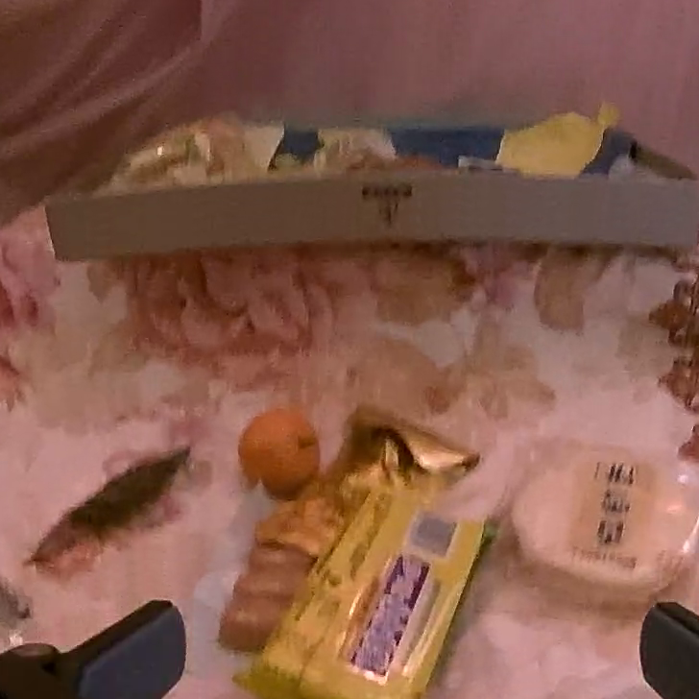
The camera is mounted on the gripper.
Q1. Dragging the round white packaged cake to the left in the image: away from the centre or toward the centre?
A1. toward the centre

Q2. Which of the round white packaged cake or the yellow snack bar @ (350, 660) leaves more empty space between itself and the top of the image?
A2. the yellow snack bar

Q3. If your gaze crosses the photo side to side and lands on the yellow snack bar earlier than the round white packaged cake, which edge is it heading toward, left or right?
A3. right

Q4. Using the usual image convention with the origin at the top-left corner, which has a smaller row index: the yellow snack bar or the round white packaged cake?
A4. the round white packaged cake

